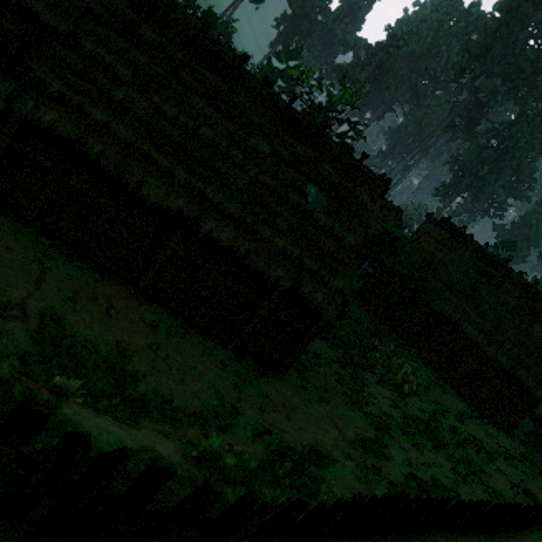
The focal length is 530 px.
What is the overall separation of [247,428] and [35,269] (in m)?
7.30

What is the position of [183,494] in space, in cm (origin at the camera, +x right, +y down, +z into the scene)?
(-122, 308, 729)

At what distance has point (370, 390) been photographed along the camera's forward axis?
25084 mm

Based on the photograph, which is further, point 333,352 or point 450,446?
point 333,352

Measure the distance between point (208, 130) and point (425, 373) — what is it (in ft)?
71.9

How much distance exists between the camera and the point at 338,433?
58.8 ft

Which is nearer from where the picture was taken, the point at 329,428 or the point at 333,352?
the point at 329,428

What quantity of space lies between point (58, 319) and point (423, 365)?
84.5ft

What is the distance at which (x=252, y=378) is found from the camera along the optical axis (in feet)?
58.7

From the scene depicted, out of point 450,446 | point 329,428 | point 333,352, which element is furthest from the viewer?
point 333,352

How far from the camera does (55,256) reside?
15.6 metres

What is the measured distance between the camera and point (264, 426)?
51.2ft

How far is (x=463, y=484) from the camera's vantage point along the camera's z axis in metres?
19.1

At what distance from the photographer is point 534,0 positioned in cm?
7989

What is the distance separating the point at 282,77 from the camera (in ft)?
219

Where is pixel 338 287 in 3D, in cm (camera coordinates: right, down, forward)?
(235, 59, 1883)

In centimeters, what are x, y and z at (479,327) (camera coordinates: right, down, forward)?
(1267, 346, 3297)

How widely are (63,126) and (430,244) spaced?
27.9m

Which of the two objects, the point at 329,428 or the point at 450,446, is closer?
the point at 329,428

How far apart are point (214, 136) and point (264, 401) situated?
879cm

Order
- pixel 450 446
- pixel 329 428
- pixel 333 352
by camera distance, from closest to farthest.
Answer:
pixel 329 428, pixel 450 446, pixel 333 352

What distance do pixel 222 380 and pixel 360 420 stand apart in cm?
653

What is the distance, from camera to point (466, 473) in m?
20.3
